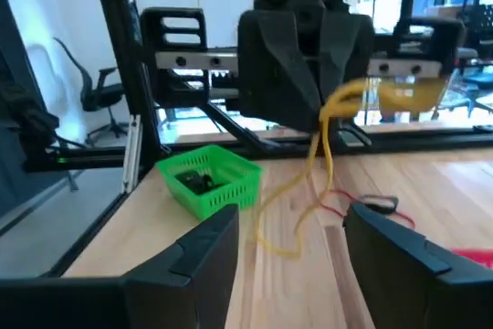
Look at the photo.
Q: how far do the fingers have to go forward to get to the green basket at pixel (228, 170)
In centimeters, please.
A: 37.7
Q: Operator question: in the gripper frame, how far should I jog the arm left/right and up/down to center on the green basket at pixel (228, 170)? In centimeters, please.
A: 7.9 left, 13.2 down
